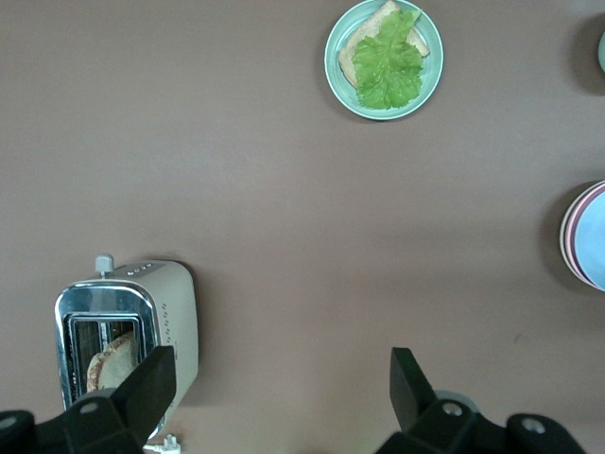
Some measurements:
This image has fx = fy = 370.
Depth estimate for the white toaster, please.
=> roughly 51.8 centimetres
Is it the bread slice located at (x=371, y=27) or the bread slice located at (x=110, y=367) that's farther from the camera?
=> the bread slice located at (x=371, y=27)
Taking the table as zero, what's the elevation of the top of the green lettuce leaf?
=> roughly 3.7 centimetres
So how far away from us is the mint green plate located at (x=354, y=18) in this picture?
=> roughly 61.6 centimetres
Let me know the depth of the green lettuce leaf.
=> roughly 60.6 centimetres
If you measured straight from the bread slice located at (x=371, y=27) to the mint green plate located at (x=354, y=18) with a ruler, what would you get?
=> roughly 3.7 centimetres
